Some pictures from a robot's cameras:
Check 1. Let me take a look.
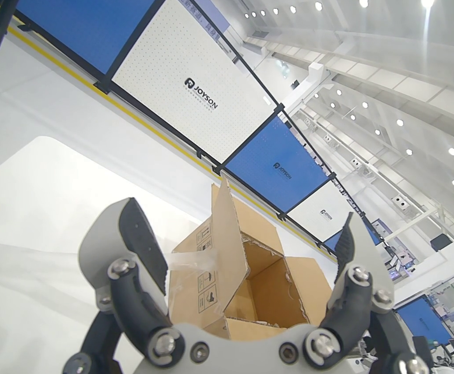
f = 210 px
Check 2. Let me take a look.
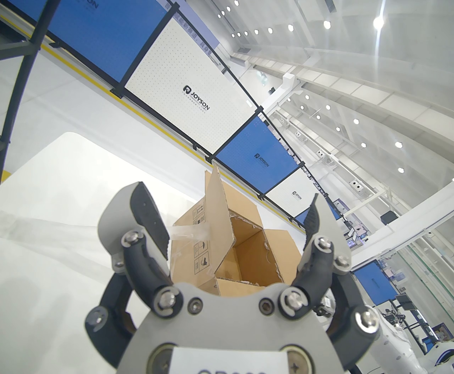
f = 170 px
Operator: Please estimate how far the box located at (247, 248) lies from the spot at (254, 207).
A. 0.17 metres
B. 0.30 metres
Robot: A
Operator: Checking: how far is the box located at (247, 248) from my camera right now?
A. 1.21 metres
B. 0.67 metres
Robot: B
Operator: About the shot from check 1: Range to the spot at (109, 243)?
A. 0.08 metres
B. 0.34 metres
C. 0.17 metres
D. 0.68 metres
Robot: A
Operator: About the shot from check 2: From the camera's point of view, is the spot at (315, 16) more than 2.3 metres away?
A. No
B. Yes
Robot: B
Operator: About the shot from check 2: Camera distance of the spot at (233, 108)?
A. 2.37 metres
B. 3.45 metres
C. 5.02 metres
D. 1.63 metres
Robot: A
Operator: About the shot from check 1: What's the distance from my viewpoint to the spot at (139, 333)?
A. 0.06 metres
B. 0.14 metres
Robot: A
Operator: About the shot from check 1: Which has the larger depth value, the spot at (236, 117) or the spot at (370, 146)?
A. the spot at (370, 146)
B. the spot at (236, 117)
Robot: A
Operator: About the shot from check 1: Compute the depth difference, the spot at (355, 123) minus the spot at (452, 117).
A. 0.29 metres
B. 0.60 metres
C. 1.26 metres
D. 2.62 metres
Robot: D
